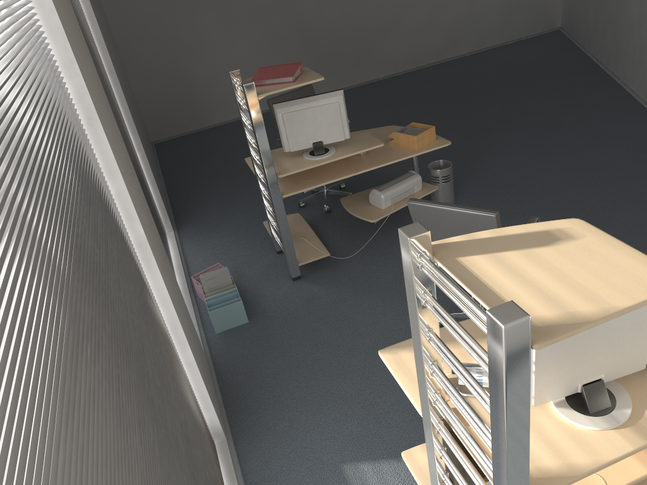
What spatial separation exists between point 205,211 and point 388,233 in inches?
81.5

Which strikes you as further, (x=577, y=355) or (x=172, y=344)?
(x=172, y=344)

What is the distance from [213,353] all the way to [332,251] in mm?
1372

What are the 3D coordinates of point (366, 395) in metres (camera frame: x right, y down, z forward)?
(0.25, 0.89, 3.25)

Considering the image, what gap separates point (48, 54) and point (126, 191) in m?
0.62

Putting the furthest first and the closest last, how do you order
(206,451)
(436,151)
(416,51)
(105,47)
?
1. (416,51)
2. (436,151)
3. (105,47)
4. (206,451)

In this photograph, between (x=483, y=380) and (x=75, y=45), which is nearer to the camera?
(x=483, y=380)

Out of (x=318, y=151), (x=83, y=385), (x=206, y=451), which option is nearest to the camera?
(x=83, y=385)

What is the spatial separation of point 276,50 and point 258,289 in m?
4.85

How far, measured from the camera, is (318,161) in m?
4.06

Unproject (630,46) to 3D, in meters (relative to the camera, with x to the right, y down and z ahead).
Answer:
(3.51, -2.24, 6.39)

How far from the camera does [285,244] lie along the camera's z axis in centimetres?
422

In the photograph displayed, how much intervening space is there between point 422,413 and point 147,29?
22.6ft

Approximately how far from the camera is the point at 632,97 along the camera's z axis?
6.34 metres

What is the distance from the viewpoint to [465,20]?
8.86 m

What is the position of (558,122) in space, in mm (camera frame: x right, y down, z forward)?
(2566, -1306, 6110)

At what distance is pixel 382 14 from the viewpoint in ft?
27.4

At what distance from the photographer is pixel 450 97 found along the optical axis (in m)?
7.47

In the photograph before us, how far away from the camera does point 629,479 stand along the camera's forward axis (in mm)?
1774

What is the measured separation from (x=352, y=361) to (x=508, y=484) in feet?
6.55

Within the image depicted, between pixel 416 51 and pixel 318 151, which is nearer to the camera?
pixel 318 151

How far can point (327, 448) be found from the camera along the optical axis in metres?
2.98

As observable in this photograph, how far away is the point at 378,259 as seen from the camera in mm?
4450
